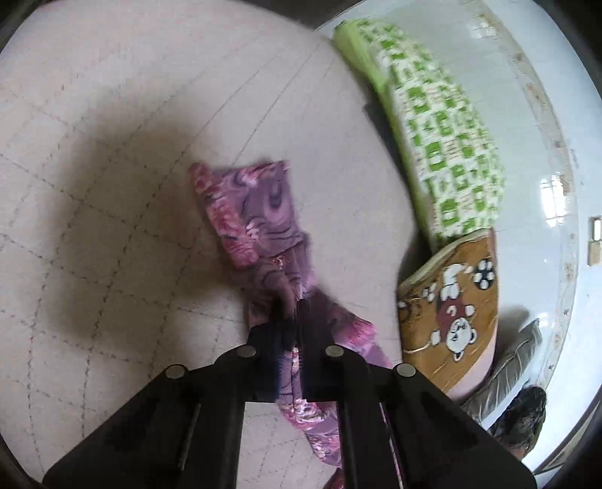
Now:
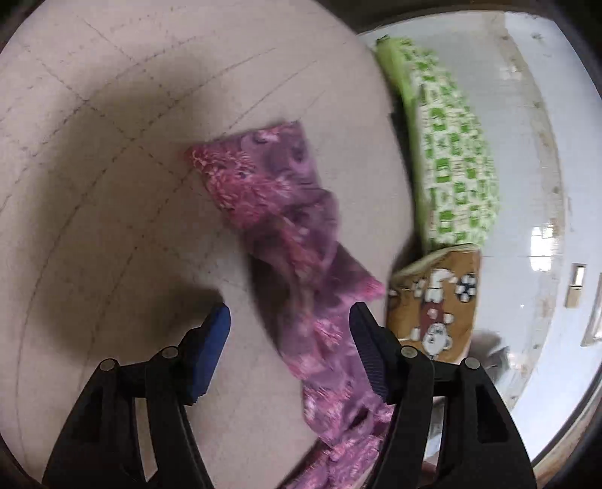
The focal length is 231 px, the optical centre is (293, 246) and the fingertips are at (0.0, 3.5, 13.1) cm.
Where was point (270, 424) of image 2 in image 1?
[279, 467]
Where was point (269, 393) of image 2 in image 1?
[271, 447]
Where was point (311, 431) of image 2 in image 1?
[326, 464]
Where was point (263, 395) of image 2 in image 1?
[265, 450]
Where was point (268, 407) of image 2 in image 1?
[272, 457]
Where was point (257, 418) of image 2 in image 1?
[263, 465]
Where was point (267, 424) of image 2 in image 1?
[275, 468]
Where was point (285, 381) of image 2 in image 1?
[287, 435]
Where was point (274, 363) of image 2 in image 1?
[270, 425]
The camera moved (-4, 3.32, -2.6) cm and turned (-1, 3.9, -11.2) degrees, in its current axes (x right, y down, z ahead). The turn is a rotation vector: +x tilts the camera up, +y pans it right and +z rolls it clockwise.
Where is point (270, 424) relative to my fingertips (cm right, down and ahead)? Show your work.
Same point in image 1: (279, 467)
Lens distortion: too large to triangulate
Estimated depth: about 15.7 cm
Right of the camera: about -2.0 cm
Down from the camera: about 15.6 cm
Offset = (right, down, depth) - fingertips = (-2.0, 15.6, 15.7) - (0.0, 3.5, 13.1) = (-2.0, 12.1, 2.6) cm
Between the fingers? no
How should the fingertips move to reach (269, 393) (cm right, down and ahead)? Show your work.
Same point in image 1: (271, 447)
Lens distortion: too large to triangulate
Estimated depth: about 15.7 cm
Right of the camera: about -2.0 cm
Down from the camera: about 11.8 cm
Offset = (right, down, depth) - fingertips = (-2.0, 11.8, 15.7) - (0.0, 3.5, 13.1) = (-2.0, 8.3, 2.6) cm
Between the fingers? no
